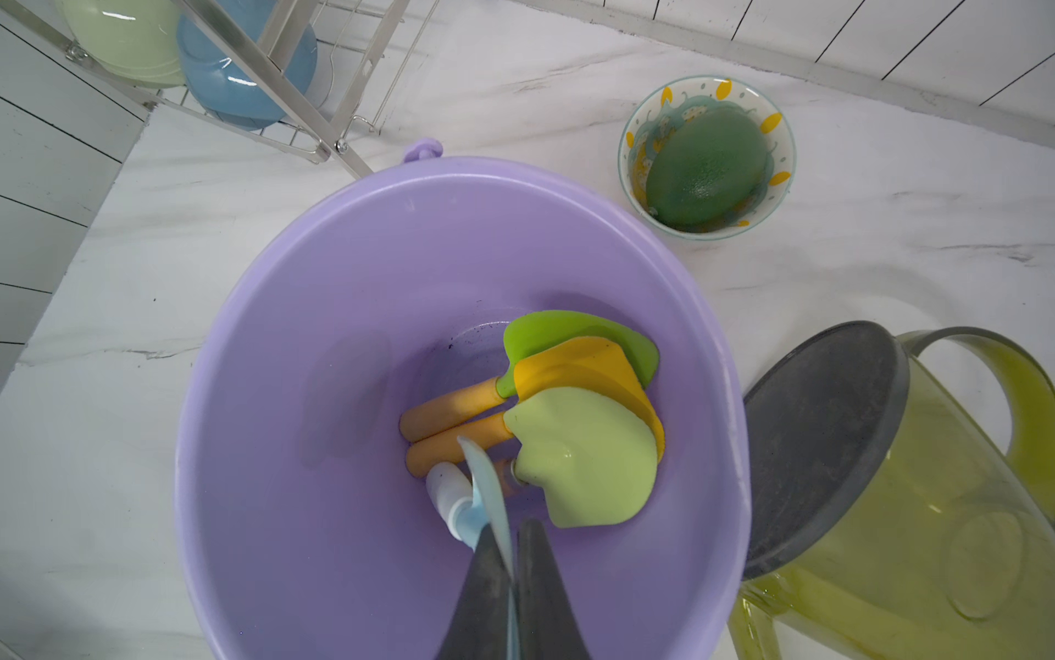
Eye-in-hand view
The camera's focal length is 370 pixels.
Prompt: Reading the photo left to right like a line of English text, do you come to the lilac bucket at (360, 319) after or before the photo's centre?
(1) before
(2) after
Response: 1

Prompt: Scanning sideways across the image, starting from which edge, left or right, would the olive watering can at (859, 484) turn up sooner?
(1) left
(2) right
Response: 2

Prompt: In a left-right mirrored copy of this photo, which side shows the lilac bucket at (360, 319), right or left?
(1) right
(2) left
Response: 1

Prompt: Suppose the right side of the image were blacked out. Would the olive watering can at (859, 484) be hidden?
(1) yes
(2) no
Response: 1

